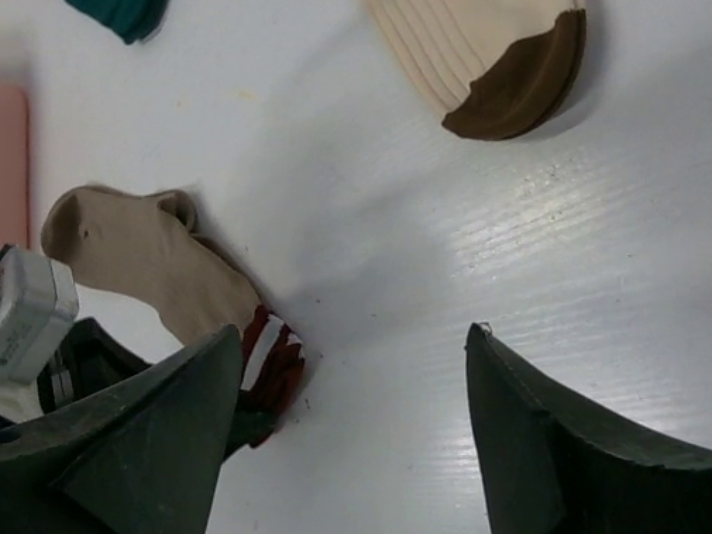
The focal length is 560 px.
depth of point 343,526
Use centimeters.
It's 32.1 cm away.
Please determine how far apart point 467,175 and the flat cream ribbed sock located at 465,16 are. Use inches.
It comes to 2.7 in.
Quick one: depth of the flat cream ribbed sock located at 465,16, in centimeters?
Its depth is about 23.7 cm.
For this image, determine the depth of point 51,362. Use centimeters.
Estimated at 25.4 cm.
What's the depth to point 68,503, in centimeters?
Depth: 6.8 cm.
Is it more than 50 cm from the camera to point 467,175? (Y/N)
N
